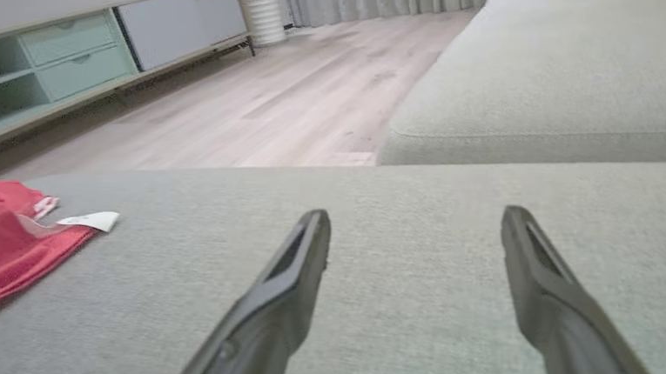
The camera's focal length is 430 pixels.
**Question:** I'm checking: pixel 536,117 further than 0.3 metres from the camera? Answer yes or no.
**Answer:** yes

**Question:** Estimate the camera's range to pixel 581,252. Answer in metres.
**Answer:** 0.209 metres

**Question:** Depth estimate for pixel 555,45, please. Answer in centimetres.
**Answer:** 58.5 centimetres

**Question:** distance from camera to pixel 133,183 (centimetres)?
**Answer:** 44.7 centimetres

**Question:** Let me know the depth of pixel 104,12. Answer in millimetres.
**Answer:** 2123 millimetres

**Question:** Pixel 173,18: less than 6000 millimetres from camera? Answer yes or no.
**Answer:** yes

